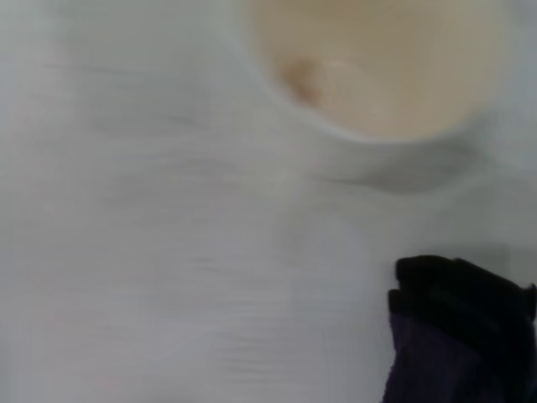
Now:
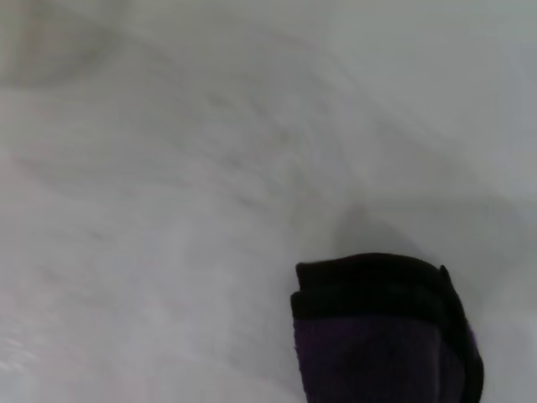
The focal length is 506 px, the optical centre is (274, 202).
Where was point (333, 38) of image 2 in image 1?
out of view
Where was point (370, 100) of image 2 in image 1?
out of view
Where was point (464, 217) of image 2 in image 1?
out of view
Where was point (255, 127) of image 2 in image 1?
out of view
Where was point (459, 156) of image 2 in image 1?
out of view
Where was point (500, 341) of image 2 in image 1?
out of view
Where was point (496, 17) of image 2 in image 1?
out of view
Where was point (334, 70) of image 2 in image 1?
out of view
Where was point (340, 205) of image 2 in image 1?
out of view
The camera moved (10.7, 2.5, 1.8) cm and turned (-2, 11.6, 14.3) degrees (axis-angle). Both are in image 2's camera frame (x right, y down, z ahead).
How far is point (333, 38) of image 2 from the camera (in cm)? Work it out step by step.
Same point in image 1: out of view, so can't triangulate
Depth by eye ≈ 23.2 cm
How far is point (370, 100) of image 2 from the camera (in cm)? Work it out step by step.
Same point in image 1: out of view, so can't triangulate
Depth by eye ≈ 23.3 cm
